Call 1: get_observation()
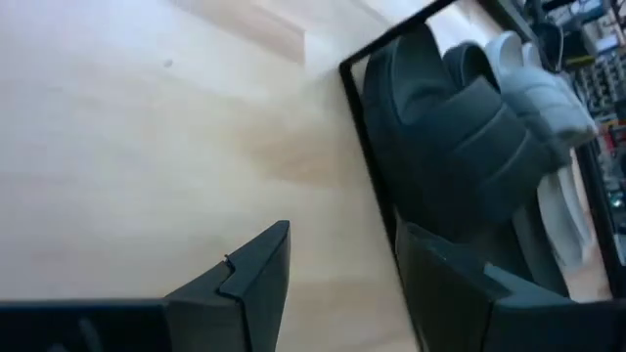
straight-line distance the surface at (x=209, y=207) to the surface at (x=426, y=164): 130 millimeters
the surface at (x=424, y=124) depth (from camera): 191 millimeters
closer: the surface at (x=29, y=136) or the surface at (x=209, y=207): the surface at (x=29, y=136)
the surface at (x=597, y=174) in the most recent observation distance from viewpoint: 584 millimeters
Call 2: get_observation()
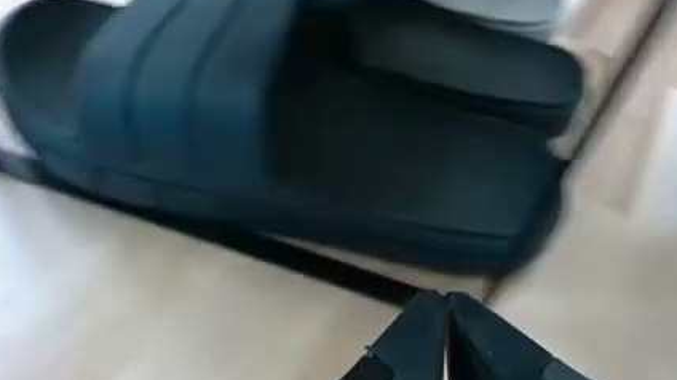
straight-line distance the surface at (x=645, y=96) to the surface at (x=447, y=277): 239 millimeters
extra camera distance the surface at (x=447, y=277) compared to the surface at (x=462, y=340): 142 millimeters
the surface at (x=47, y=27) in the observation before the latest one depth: 108 millimeters
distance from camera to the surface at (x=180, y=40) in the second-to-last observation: 138 millimeters
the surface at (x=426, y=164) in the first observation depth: 195 millimeters
